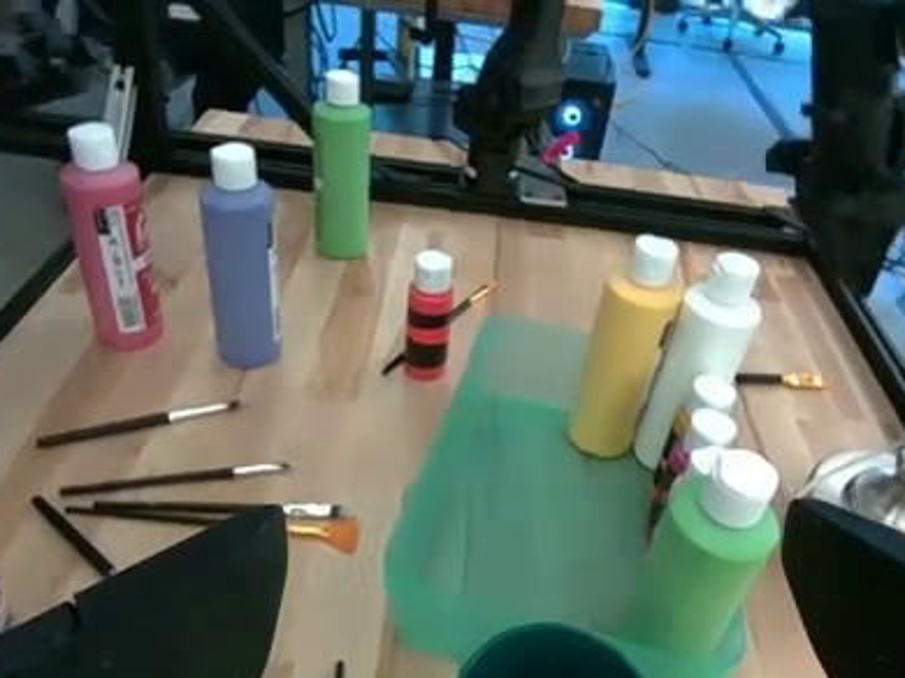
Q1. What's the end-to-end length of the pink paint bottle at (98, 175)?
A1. Approximately 16.3cm.

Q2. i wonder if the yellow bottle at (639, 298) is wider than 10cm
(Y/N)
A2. N

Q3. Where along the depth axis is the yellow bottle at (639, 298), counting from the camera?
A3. It's roughly 46.1cm from the lens.

